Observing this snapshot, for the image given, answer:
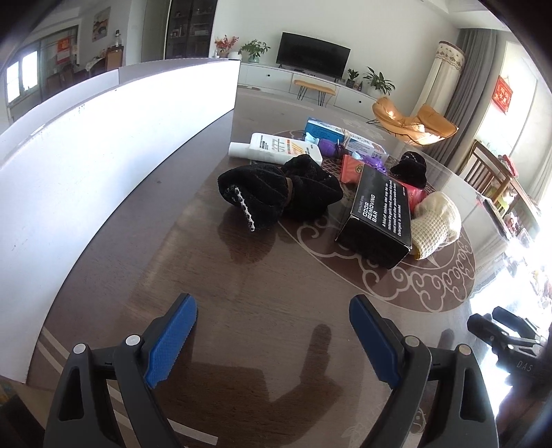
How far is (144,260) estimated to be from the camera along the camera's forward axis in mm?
135

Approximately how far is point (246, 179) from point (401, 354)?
136 mm

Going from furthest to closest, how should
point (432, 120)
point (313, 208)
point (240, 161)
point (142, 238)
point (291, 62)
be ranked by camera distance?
point (291, 62)
point (432, 120)
point (240, 161)
point (313, 208)
point (142, 238)

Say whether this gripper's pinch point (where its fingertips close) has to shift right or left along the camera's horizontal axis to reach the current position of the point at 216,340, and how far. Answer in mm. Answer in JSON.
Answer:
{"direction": "left", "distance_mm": 32}

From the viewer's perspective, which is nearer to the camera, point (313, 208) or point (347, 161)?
point (313, 208)

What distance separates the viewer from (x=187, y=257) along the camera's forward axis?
0.472 feet

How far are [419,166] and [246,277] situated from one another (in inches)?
12.47

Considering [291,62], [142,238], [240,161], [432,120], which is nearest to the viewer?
[142,238]

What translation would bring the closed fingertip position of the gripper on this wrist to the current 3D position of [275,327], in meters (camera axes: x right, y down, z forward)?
(0.004, 0.020, -0.006)

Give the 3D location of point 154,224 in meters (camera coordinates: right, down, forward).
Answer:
(-0.095, -0.013, 0.156)

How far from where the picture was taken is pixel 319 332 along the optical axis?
0.416 ft

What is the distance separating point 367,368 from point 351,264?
8.4 cm

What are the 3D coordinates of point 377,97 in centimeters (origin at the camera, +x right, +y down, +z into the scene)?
(142.0, -189.2, 208.1)

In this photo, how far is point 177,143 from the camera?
0.731ft

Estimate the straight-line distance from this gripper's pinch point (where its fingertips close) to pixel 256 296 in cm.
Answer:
1.1

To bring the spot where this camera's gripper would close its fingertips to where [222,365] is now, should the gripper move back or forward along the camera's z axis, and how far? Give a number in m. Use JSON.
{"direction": "back", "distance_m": 0.026}

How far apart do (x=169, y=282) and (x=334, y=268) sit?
122mm

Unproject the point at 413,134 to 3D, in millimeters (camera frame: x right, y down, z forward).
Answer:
(1251, -924, 1379)

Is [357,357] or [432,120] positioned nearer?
[357,357]

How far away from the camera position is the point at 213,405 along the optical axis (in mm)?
88

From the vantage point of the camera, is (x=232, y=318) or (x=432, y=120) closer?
(x=232, y=318)

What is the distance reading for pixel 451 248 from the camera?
21.2 centimetres

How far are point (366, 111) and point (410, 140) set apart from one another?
1.091m

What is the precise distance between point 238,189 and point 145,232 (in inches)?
3.30

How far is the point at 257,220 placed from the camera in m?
0.146

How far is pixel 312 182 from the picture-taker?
168mm

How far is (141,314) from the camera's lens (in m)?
0.112
